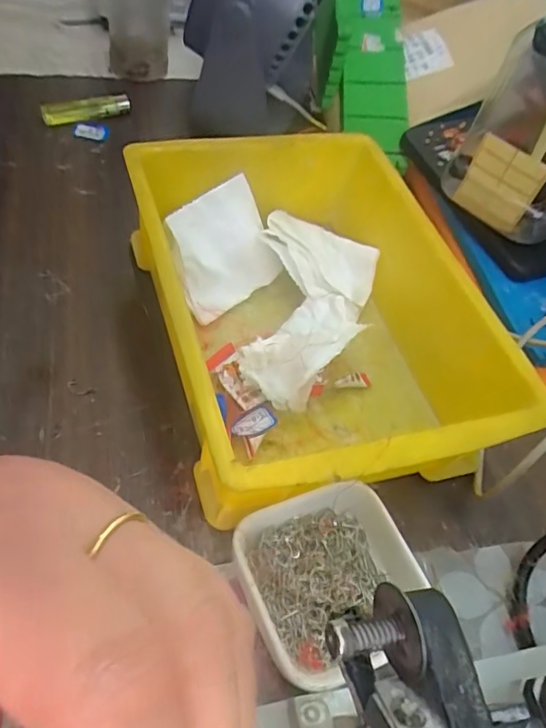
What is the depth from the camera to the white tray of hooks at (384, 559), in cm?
25.5
